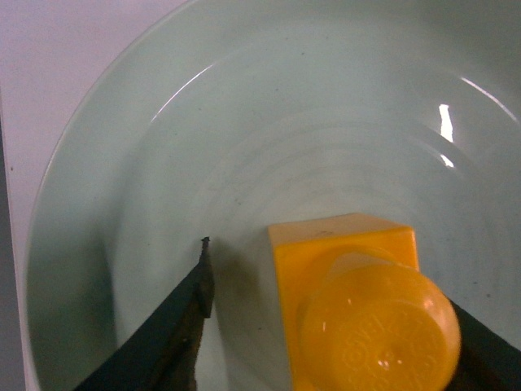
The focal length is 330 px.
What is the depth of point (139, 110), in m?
0.096
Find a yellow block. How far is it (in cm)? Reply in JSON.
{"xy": [369, 325], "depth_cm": 5.8}
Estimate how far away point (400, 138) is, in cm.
10.6
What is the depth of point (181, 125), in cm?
10.2
